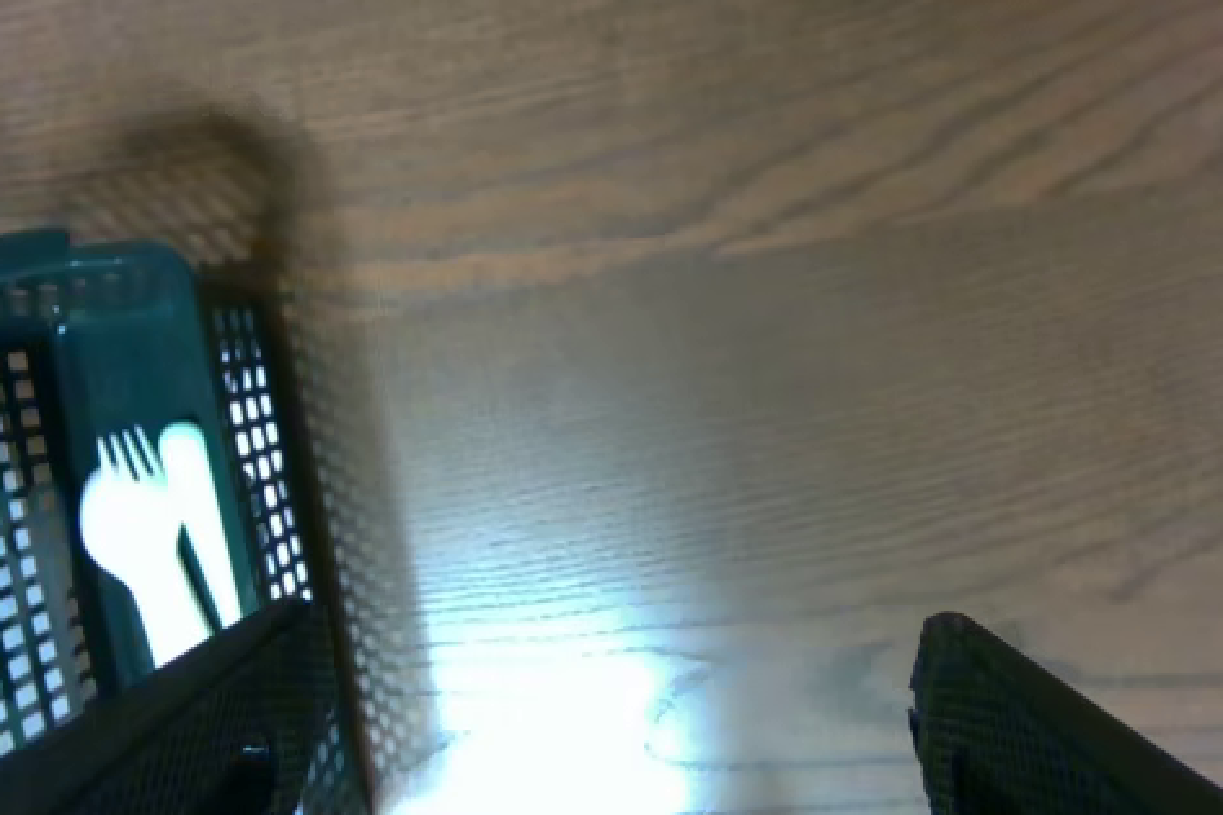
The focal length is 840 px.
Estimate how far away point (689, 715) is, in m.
0.379
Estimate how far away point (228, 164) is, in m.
0.373
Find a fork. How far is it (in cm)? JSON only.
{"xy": [125, 513], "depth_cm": 37.1}
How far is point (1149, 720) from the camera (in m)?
0.367
